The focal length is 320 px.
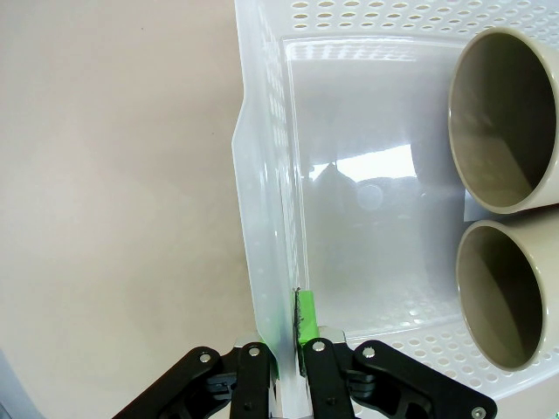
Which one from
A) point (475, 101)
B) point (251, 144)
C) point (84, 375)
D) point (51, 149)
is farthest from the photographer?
point (84, 375)

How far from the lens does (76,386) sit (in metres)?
0.243

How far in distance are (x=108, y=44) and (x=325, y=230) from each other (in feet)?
0.616

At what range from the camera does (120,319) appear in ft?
0.716

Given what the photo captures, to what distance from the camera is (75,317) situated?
0.220 metres

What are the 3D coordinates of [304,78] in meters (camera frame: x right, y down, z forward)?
(0.019, -0.081, 0.173)

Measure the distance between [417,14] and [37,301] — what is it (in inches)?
13.63

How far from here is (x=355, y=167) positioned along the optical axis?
187 millimetres

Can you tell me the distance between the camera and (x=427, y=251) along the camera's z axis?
20.0 cm

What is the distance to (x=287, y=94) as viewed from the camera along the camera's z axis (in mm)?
175

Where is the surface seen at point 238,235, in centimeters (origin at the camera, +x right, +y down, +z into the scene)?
(-2.1, 1.2, 19.9)

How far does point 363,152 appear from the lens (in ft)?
0.604

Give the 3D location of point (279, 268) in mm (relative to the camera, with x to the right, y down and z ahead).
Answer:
(3, 19, 112)

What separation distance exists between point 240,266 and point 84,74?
16.8cm

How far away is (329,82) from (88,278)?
0.710ft

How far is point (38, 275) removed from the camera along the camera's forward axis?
21.0 centimetres

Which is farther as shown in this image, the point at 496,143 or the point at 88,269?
the point at 88,269

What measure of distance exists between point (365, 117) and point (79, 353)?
297mm

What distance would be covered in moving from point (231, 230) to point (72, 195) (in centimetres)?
11.8

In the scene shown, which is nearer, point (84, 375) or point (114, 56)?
point (114, 56)

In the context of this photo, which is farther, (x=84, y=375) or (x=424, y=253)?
(x=84, y=375)

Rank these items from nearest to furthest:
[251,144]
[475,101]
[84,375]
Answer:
[251,144]
[475,101]
[84,375]

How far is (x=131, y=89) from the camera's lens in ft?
0.573
